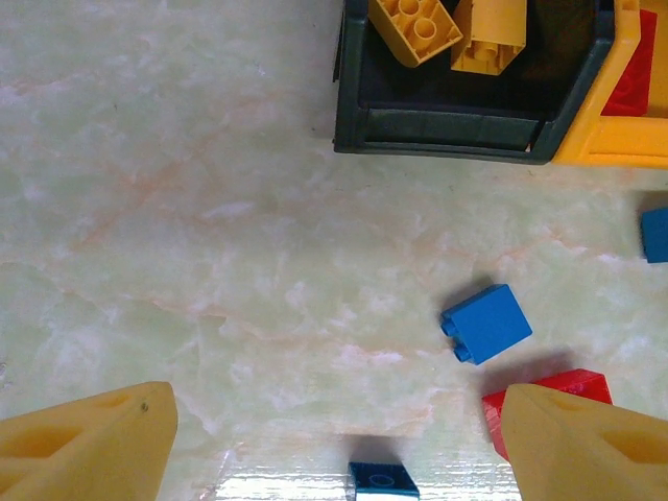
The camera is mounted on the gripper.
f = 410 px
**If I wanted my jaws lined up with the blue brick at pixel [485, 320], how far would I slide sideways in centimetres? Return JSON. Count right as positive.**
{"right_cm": 8.1}

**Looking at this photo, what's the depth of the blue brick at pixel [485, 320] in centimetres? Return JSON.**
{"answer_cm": 22.7}

